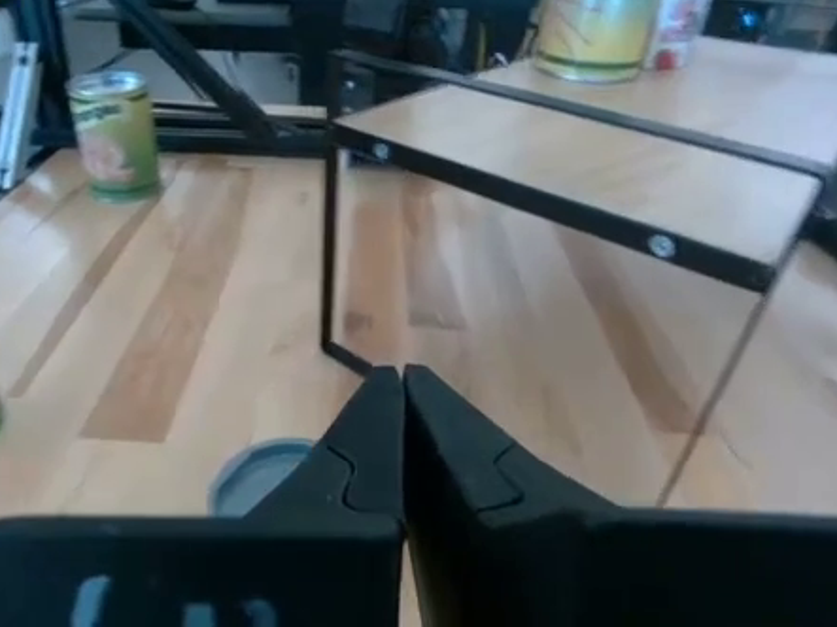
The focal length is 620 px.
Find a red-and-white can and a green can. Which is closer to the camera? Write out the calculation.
Red-and-white can: at (686, 2), depth ≈ 39.9 cm
Green can: at (110, 97), depth ≈ 51.0 cm
Comparison: 39.9 < 51.0
Answer: red-and-white can
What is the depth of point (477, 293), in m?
0.446
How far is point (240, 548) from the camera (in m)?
0.035
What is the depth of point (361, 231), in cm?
52.3
